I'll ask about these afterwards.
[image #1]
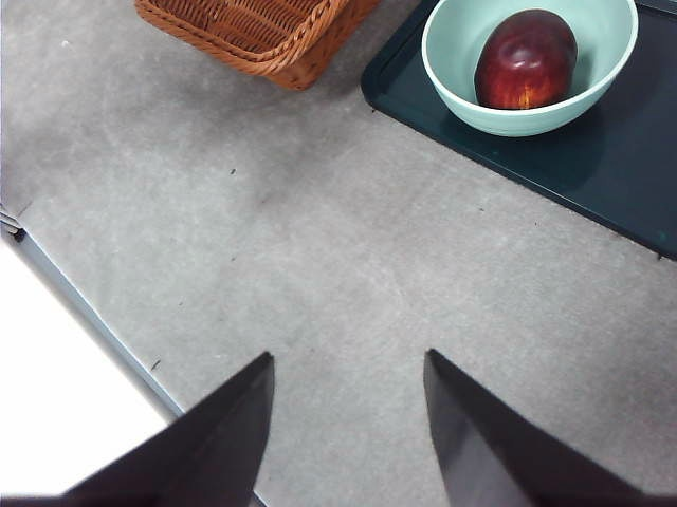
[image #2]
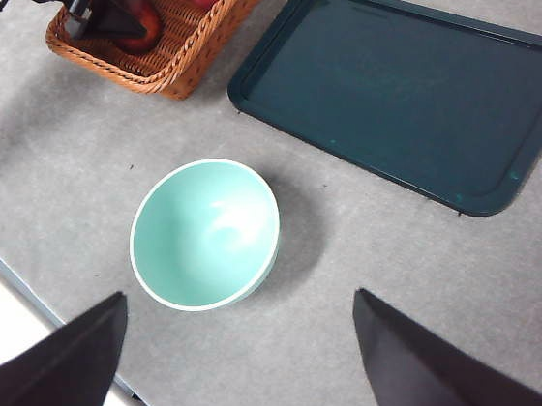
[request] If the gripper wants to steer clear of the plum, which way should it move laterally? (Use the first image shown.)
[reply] left
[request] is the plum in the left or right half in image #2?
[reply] left
